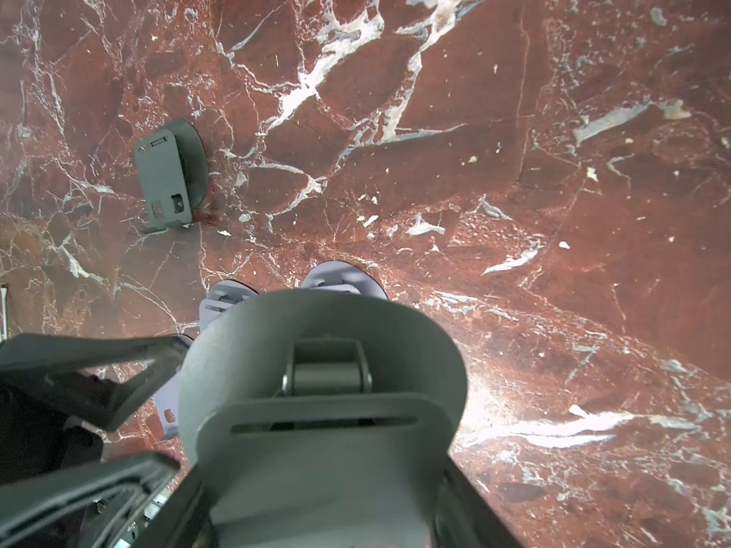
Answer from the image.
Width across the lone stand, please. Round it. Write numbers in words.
Three inches.

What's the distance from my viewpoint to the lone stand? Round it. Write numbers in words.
Twelve inches.

